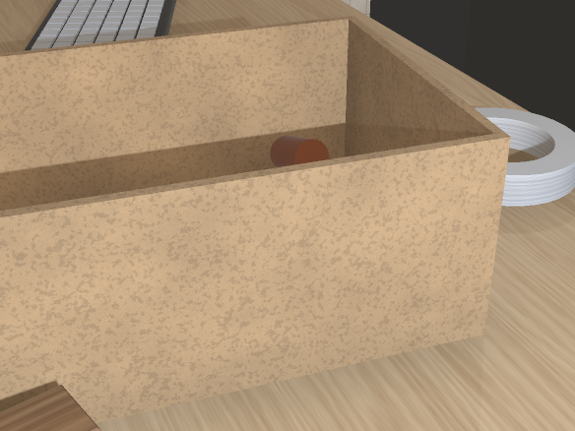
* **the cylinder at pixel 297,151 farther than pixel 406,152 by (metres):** 0.134
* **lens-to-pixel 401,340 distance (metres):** 0.473
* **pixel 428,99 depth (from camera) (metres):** 0.496
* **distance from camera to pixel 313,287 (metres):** 0.436
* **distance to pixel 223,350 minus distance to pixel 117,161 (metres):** -0.147
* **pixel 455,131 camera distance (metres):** 0.472
